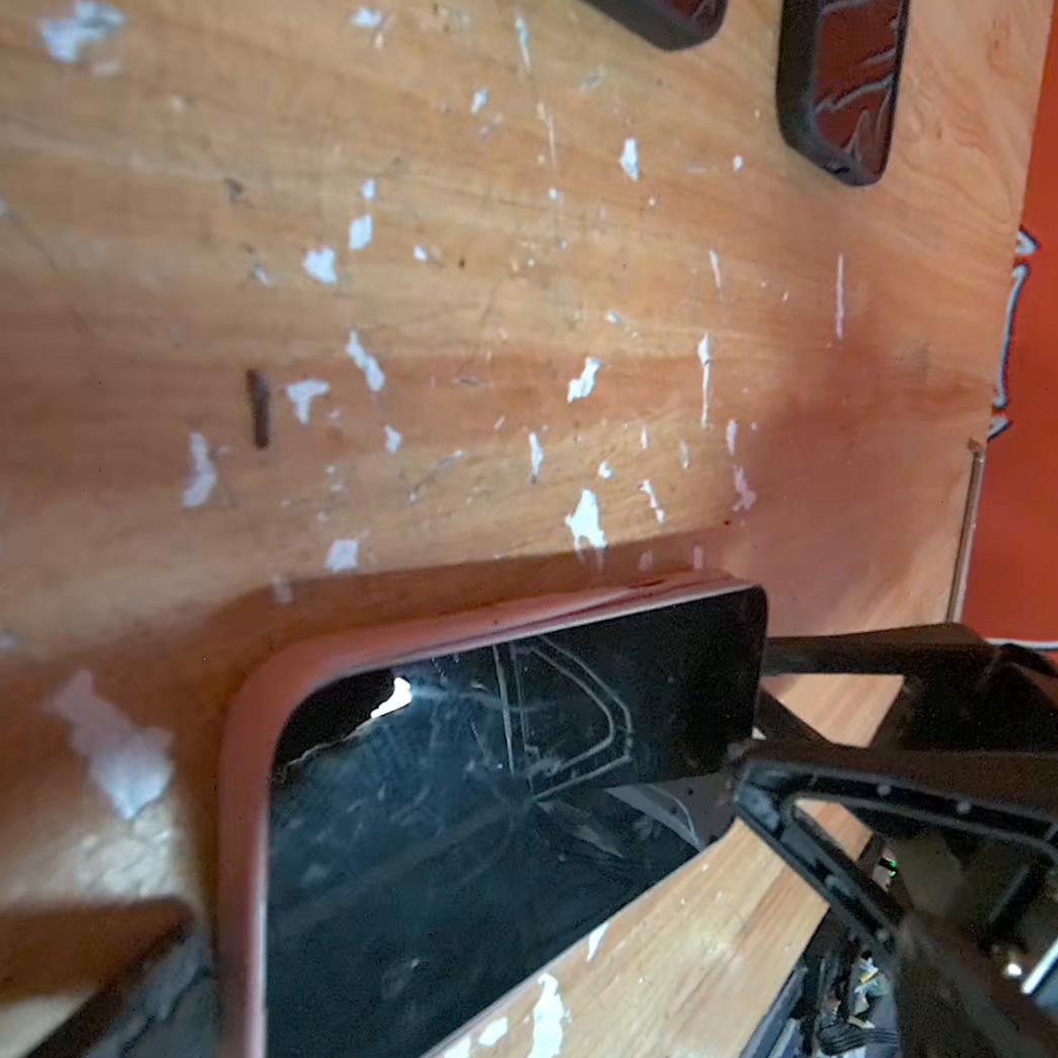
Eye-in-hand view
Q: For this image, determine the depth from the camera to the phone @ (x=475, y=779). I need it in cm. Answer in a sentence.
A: The phone @ (x=475, y=779) has a depth from the camera of 11.9 centimetres.
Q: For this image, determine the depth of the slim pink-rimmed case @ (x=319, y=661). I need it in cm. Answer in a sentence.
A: The slim pink-rimmed case @ (x=319, y=661) has a depth from the camera of 9.5 centimetres.
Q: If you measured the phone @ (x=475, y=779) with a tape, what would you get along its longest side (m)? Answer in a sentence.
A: The longest visible dimension of the phone @ (x=475, y=779) is 0.128 metres.
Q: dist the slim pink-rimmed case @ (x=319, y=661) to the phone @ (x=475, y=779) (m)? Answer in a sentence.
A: Taking depth into account, the slim pink-rimmed case @ (x=319, y=661) and the phone @ (x=475, y=779) are 0.038 metres apart.
